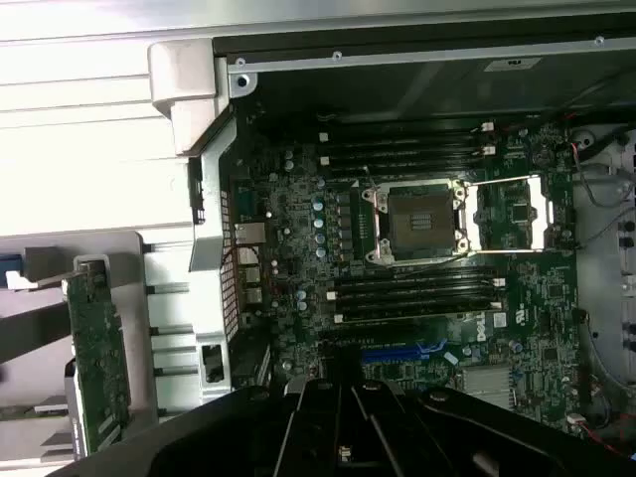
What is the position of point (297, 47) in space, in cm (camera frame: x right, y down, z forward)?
(-1.0, -10.0, 19.8)

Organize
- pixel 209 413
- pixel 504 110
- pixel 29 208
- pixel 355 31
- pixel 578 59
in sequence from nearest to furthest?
pixel 209 413 → pixel 355 31 → pixel 578 59 → pixel 504 110 → pixel 29 208

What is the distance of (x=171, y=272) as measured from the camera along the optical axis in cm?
36.7

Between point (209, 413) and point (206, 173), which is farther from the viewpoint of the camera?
point (206, 173)

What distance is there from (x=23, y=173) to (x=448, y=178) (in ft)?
1.296

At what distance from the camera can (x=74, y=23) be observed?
0.360m

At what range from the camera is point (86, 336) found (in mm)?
297

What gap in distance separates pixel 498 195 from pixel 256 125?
0.222 metres

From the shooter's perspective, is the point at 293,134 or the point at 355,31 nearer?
the point at 355,31

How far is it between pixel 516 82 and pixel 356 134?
0.424 feet

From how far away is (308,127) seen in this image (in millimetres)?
344

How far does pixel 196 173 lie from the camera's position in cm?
21.5

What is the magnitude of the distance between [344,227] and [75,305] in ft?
0.720

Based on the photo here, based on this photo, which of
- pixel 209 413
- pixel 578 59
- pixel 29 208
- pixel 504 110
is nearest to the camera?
pixel 209 413

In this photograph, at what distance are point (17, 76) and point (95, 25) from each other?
0.288ft

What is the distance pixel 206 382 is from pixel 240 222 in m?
0.159

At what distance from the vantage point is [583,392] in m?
0.359

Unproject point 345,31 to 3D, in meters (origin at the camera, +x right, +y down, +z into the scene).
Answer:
(0.014, -0.108, 0.198)

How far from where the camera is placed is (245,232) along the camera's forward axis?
1.053 feet

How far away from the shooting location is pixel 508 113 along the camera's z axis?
345 mm

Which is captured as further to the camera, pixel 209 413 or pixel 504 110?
pixel 504 110

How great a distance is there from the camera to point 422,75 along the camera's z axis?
240 mm

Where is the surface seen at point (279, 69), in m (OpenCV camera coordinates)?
(-0.019, -0.090, 0.201)
